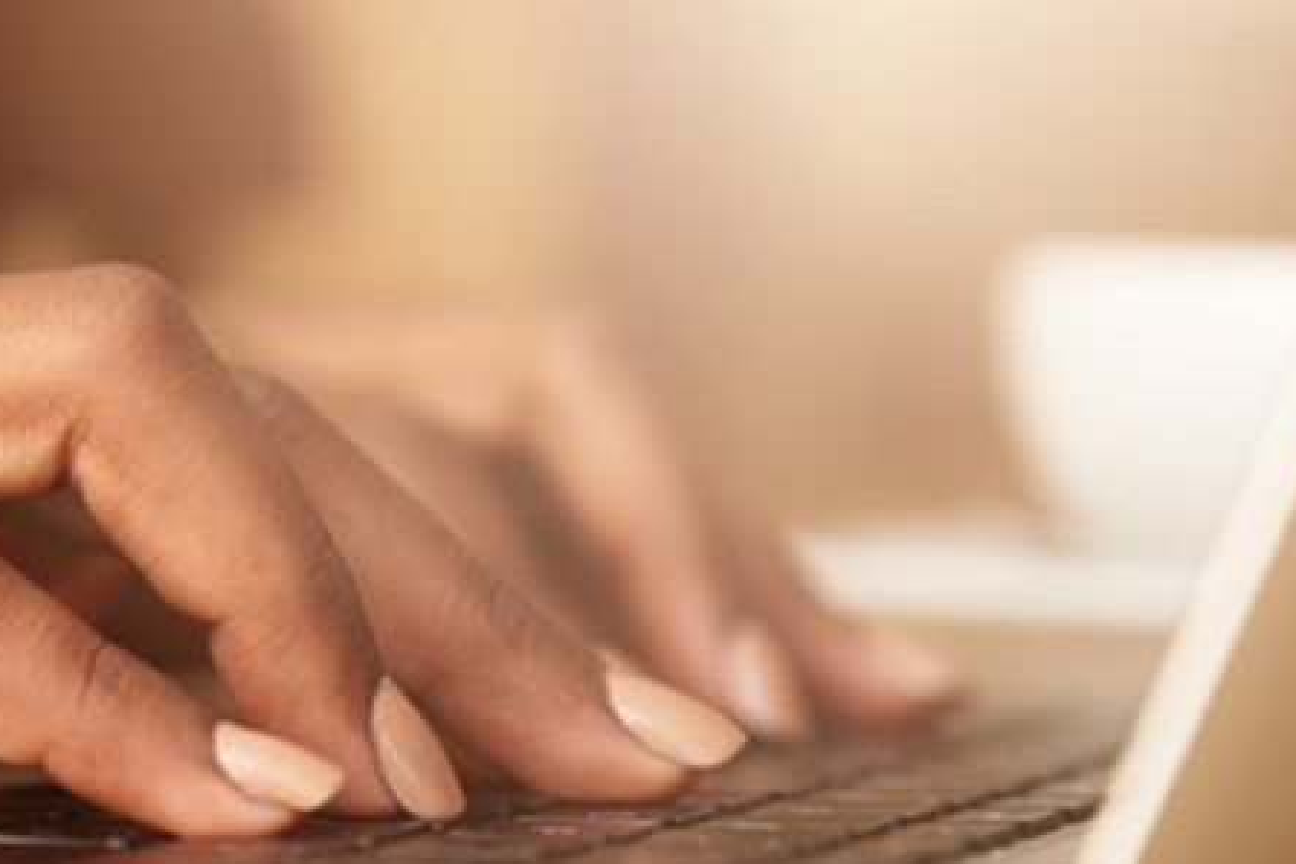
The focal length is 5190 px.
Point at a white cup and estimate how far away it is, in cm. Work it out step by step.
Pixel: (1149, 378)
Opposite edges: (1059, 537), (1230, 242)
Apparent size = √((1230 - 1059)² + (537 - 242)²) = 341 px
Real size ≈ 6.5 cm
Distance = focal length × real size / apparent size = 5190 × 6.5 / 341 = 98.9 cm
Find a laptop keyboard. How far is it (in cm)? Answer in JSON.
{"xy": [465, 856], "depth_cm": 49.2}
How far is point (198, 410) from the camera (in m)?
0.546
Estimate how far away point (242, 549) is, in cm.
54.9
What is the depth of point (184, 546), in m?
0.550
